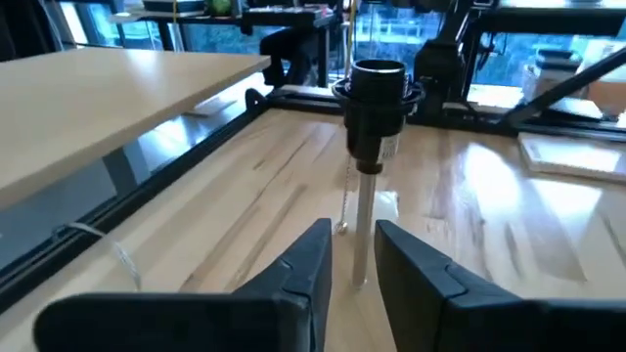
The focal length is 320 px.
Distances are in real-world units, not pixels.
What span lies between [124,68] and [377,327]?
0.894 meters

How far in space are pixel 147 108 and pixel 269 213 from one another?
329 millimetres

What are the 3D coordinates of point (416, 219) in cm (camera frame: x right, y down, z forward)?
(13.2, 5.3, 41.8)

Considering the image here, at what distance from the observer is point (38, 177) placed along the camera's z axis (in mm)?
381

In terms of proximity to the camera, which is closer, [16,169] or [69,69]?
[16,169]

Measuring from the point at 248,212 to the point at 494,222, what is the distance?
0.326 meters

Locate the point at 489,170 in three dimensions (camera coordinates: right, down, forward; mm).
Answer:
(287, -15, 520)

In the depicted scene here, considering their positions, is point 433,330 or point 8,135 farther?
point 8,135

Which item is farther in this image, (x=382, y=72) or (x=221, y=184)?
(x=221, y=184)

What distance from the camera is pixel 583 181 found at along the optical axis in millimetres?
492

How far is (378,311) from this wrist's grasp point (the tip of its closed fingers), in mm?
189

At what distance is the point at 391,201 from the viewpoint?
1.456 feet

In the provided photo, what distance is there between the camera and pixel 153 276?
13.57 inches

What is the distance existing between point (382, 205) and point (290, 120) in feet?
1.171

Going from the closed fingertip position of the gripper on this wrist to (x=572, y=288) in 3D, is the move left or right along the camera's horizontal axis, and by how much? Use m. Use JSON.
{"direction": "right", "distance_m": 0.254}

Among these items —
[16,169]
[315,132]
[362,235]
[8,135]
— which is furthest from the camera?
[315,132]

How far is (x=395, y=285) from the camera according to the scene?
0.081 m

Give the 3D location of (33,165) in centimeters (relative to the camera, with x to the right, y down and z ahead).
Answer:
(-35.3, -1.7, 39.2)

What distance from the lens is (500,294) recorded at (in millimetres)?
59

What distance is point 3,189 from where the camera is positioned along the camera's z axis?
352 millimetres

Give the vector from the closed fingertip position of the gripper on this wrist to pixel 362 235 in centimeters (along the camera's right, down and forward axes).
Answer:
(2.7, 2.5, 14.3)

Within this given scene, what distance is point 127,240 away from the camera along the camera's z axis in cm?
39.3

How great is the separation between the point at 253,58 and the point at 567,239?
2.841 feet

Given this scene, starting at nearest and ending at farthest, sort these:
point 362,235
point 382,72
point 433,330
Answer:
point 433,330 < point 382,72 < point 362,235

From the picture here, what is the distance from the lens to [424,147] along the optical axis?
59.5 centimetres

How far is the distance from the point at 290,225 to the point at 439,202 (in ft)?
0.702

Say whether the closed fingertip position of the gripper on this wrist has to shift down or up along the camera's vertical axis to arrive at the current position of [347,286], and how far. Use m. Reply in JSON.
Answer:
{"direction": "down", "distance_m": 0.080}
